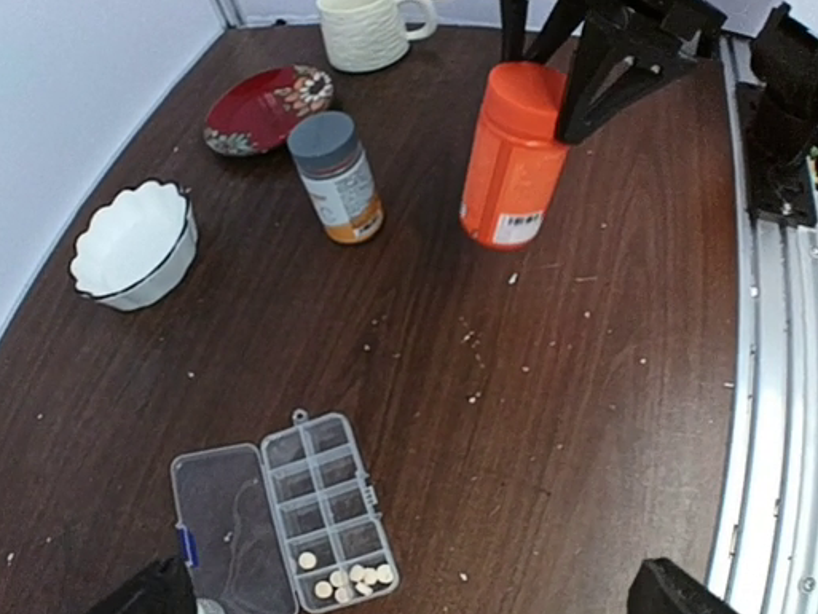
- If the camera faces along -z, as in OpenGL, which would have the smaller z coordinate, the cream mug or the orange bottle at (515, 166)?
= the cream mug
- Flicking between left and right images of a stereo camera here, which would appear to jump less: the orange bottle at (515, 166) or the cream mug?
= the cream mug
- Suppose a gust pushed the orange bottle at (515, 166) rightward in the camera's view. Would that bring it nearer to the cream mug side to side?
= no
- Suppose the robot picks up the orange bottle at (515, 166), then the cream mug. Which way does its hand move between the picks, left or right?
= left
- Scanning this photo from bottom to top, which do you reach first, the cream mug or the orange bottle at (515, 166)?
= the orange bottle
